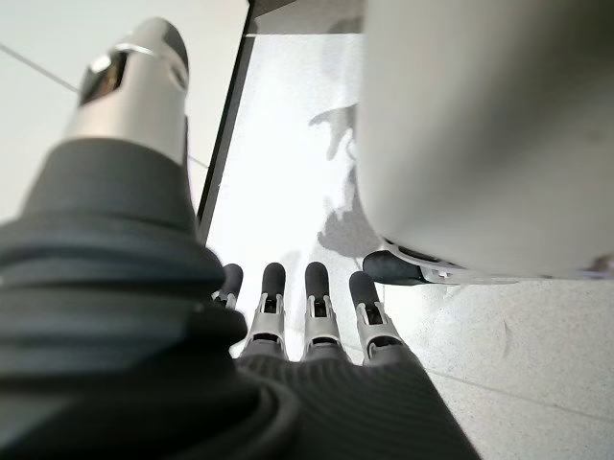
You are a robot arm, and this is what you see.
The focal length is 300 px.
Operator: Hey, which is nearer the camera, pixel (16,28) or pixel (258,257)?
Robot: Pixel (16,28)
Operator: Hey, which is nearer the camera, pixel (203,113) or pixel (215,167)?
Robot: Pixel (203,113)
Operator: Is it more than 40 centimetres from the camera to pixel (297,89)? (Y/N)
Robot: Y
